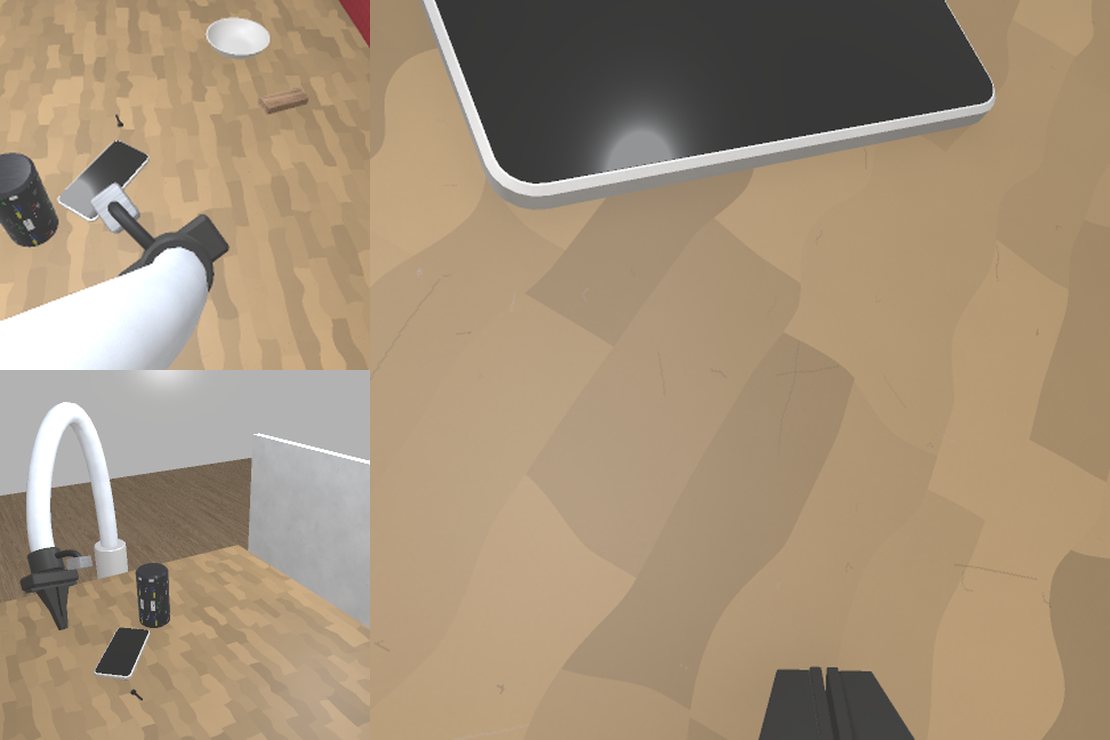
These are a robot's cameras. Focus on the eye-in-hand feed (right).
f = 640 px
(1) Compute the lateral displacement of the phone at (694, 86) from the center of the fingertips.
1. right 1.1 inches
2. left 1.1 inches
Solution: 2. left 1.1 inches
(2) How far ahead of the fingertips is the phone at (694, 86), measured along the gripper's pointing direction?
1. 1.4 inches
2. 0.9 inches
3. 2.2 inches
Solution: 3. 2.2 inches
